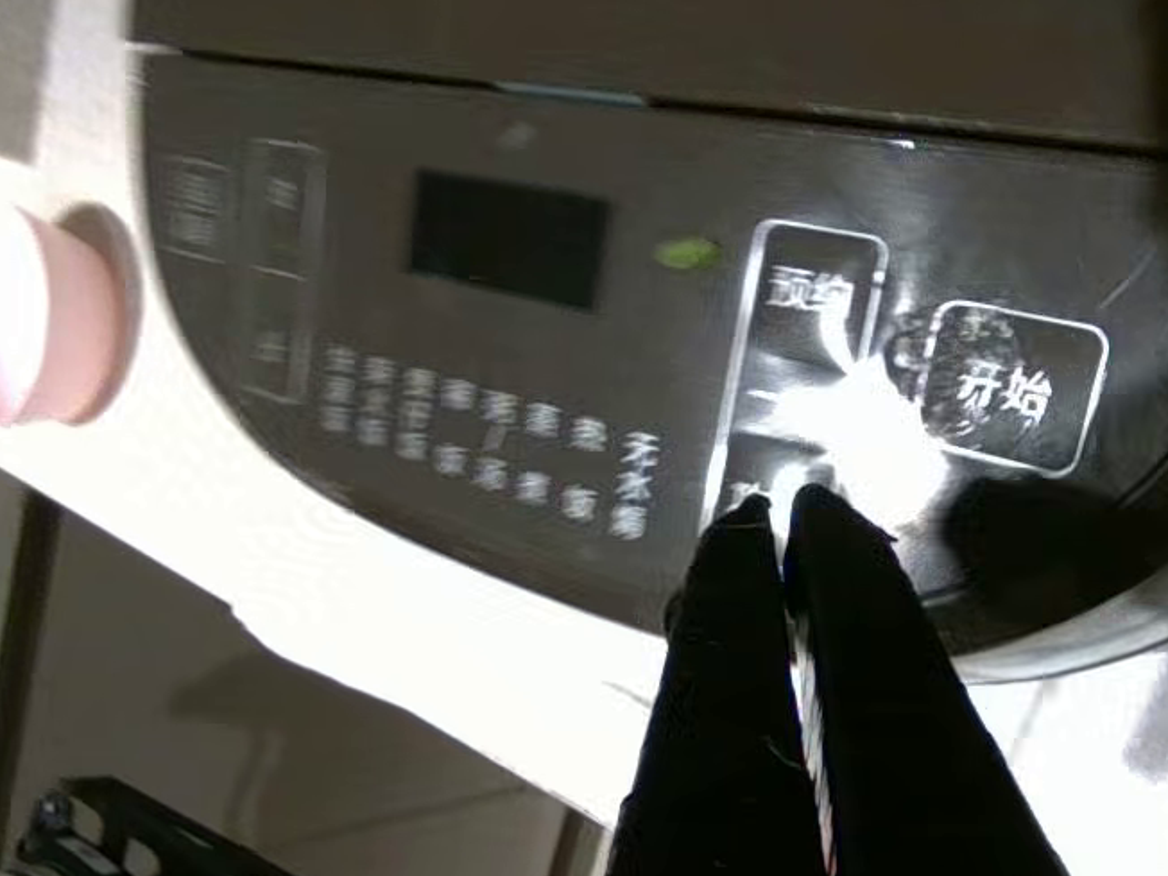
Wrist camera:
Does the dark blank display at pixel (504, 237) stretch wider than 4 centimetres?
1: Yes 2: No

2

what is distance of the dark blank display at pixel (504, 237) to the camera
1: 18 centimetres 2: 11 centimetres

1

